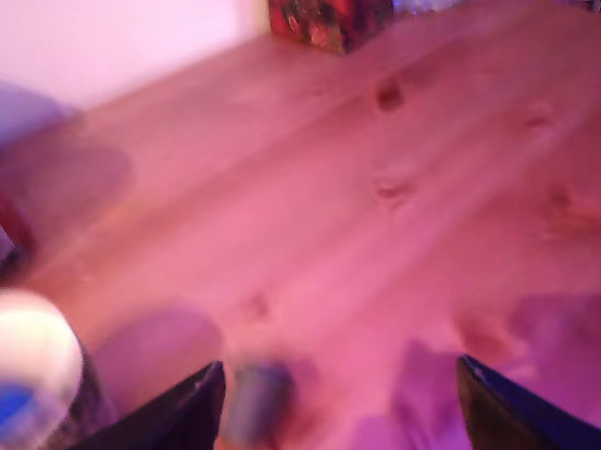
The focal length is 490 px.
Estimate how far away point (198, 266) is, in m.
0.34
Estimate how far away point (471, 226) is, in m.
0.35
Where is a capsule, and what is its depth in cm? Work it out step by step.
Position in the image: (259, 403)
Edge pixels: (243, 448), (270, 363)
Size in pixels = √((270 - 243)² + (448 - 363)²) = 89 px
Real size ≈ 4.9 cm
Depth = focal length · real size / size in pixels = 490 · 4.9 / 89 = 27.0 cm
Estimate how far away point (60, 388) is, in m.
0.20
